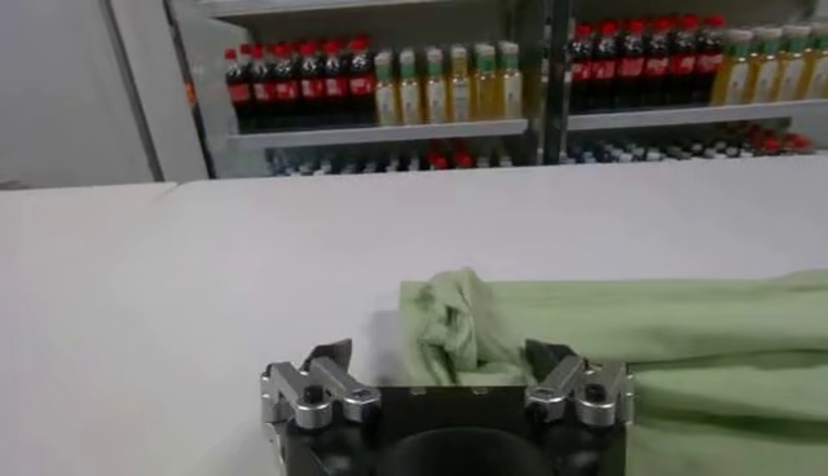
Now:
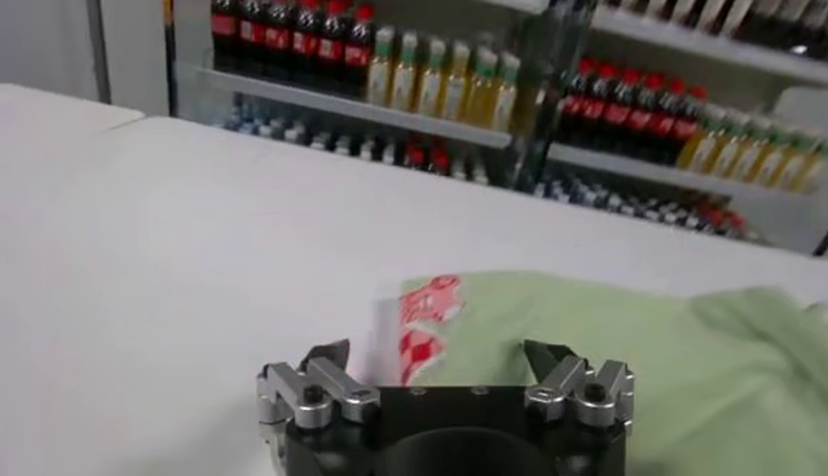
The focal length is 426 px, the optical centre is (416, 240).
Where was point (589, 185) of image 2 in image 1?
[623, 147]
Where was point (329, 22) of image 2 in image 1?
[330, 62]
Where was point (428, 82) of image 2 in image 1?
[434, 90]
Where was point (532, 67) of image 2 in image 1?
[533, 49]
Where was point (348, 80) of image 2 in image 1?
[360, 110]
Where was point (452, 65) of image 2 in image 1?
[452, 68]
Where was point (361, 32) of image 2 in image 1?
[361, 63]
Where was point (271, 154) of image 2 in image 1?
[285, 189]
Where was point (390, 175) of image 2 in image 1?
[399, 181]
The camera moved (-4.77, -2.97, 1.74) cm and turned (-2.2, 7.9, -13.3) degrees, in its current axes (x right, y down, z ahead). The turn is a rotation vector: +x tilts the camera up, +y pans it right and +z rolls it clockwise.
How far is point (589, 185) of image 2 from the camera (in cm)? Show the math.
Same point in image 1: (623, 147)
Lens distortion: small
Without the rotation = (623, 147) rotated by (2.2, -7.9, 13.3) degrees = (573, 177)
Parallax in x = 573 - 589 = -16 px
Pixels from centre = 573 - 416 = 157 px
Depth = (focal length * move right - pixels from centre * move ahead) / parallax = (426 * (-4.77) - 157 * 1.74) / (-16) = (-2032.02 - 273.18) / (-16) = -2305.2 / (-16) = 144.1 cm
